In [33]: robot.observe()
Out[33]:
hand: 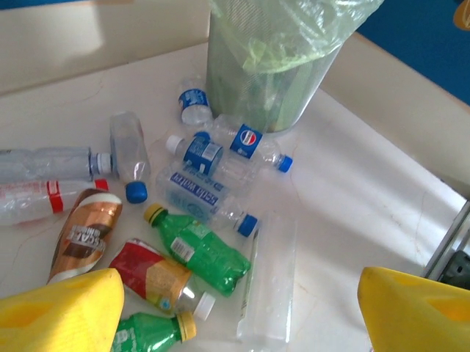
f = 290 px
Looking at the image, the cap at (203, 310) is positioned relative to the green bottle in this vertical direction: down.
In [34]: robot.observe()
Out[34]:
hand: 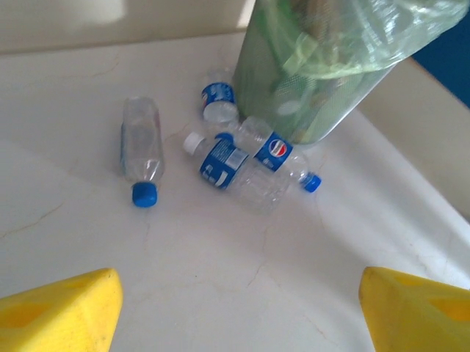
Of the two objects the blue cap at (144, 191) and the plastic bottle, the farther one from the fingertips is the plastic bottle.
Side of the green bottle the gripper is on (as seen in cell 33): right
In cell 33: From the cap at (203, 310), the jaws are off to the right as seen in the photo.
